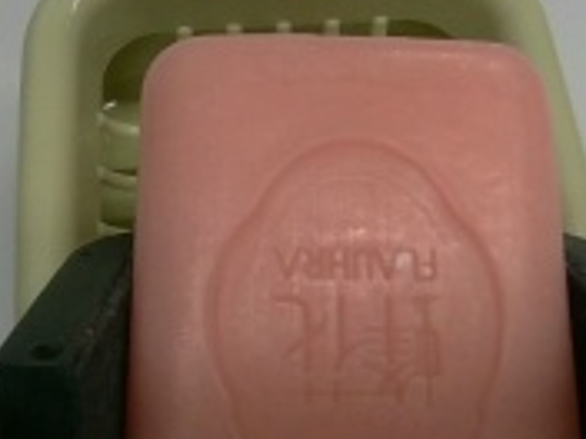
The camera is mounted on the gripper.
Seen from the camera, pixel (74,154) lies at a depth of 109 millimetres.
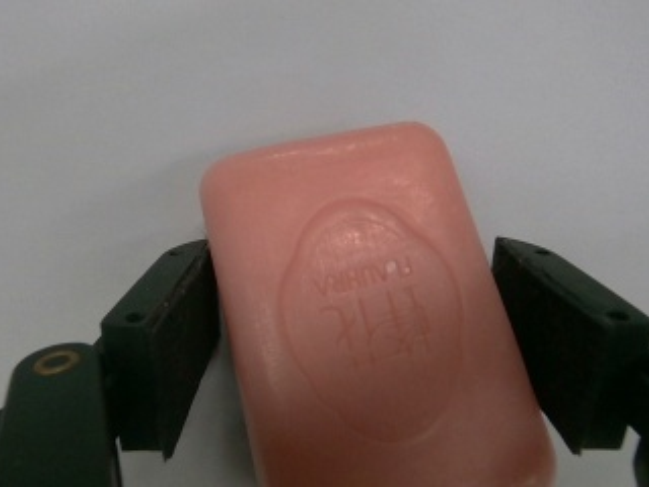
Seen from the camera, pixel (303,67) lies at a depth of 125 millimetres.
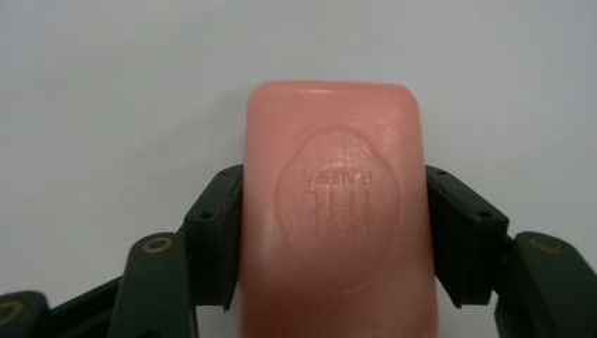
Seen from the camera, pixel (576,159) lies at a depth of 120 millimetres.
